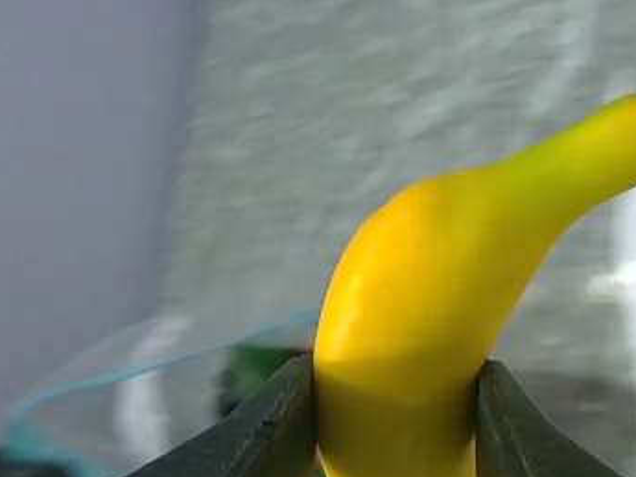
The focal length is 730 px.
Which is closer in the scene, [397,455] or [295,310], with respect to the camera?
[397,455]

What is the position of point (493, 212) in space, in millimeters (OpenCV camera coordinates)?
(30, -4, 122)

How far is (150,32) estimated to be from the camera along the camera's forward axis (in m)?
0.792

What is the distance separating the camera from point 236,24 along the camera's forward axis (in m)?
0.715

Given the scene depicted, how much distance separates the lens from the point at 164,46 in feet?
2.621

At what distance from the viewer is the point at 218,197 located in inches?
27.14

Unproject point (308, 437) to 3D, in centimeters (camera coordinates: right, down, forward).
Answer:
(-0.2, 3.5, 12.7)

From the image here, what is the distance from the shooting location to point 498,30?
1.436ft

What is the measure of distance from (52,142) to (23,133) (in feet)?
0.085

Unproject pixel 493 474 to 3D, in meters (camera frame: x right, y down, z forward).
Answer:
(0.026, 0.035, 0.102)

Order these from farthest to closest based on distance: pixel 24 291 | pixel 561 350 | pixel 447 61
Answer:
pixel 24 291, pixel 447 61, pixel 561 350

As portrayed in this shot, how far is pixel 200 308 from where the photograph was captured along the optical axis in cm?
68.7

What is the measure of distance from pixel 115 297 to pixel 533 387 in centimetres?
50.9

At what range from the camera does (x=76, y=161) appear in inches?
29.53

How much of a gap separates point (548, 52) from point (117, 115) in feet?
1.619

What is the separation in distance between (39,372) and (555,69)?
0.565 metres

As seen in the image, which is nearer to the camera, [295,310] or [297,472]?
[297,472]

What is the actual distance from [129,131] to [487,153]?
1.501ft

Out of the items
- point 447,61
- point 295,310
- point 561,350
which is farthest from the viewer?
point 295,310

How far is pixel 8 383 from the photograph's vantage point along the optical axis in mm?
714

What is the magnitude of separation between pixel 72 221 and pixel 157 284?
10.0 cm

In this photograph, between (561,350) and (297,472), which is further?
(561,350)

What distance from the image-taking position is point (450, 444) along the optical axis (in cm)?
13.3
